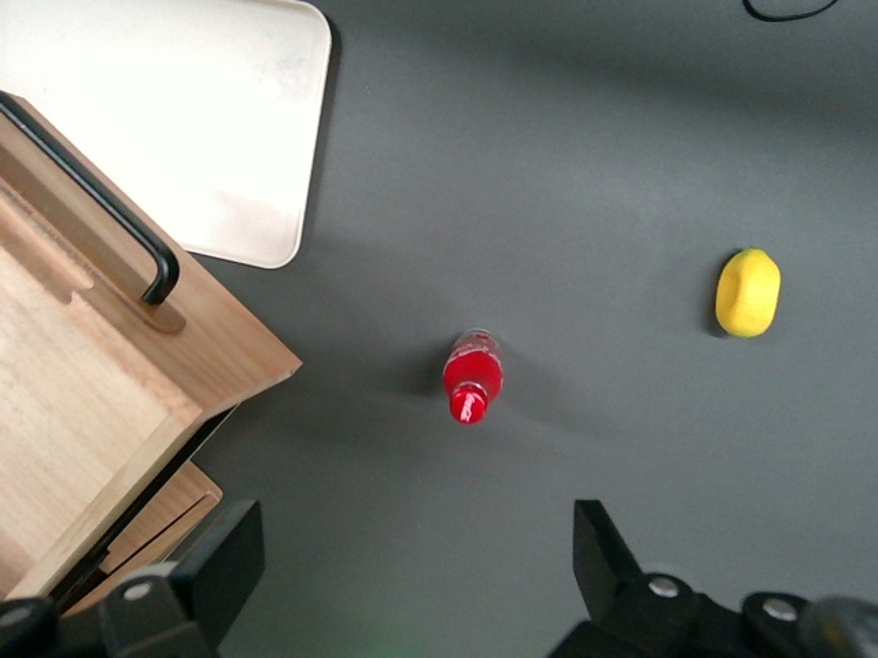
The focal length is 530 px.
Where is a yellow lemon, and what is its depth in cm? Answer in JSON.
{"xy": [748, 291], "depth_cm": 49.1}
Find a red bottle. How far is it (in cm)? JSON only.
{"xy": [473, 370], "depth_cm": 43.2}
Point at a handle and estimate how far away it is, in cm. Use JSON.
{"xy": [44, 140], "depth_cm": 29.4}
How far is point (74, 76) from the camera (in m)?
0.563
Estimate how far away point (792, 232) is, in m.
0.521
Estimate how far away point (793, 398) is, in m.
0.548
